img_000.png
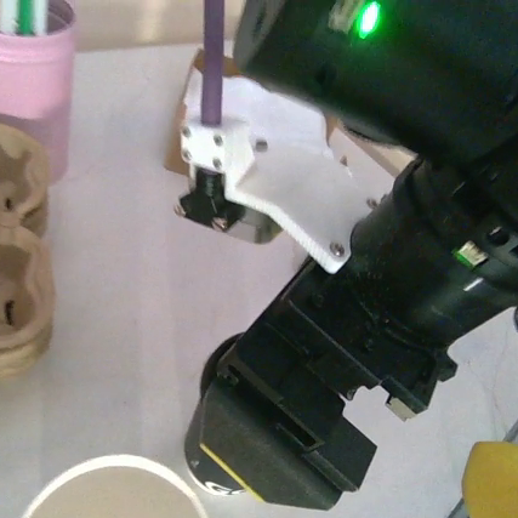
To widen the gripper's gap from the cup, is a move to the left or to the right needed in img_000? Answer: right
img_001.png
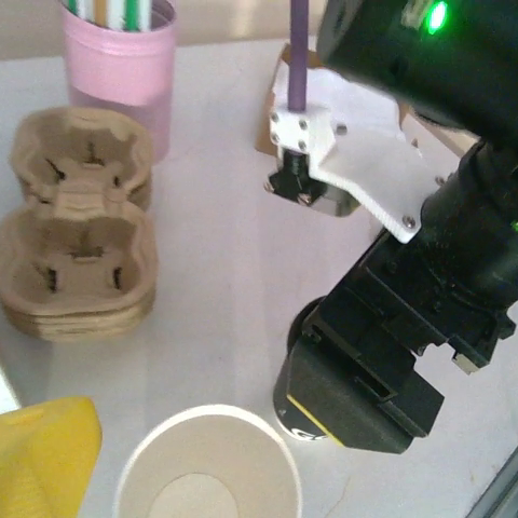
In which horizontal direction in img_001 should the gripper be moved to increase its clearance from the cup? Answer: right
